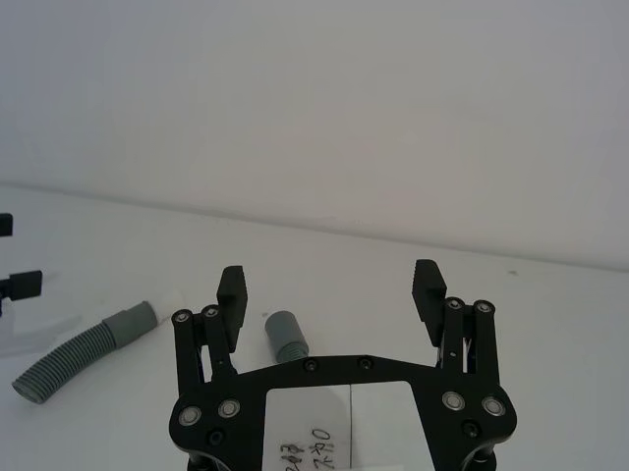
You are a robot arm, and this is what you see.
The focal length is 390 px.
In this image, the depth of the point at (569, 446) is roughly 25.0 cm.
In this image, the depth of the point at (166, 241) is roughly 42.0 cm.
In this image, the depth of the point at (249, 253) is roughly 40.5 cm.
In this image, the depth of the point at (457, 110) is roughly 35.4 cm.
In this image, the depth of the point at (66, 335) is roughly 30.9 cm.
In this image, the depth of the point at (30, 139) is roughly 46.8 cm.
